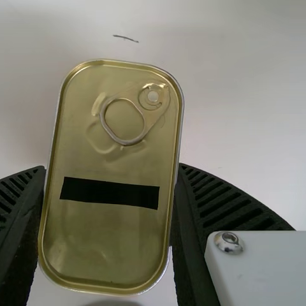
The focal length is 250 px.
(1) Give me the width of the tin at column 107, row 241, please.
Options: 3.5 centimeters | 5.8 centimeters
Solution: 5.8 centimeters
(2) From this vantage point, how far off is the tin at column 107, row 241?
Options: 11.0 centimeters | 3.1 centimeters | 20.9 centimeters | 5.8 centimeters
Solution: 11.0 centimeters
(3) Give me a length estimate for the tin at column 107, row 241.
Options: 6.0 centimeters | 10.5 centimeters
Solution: 10.5 centimeters
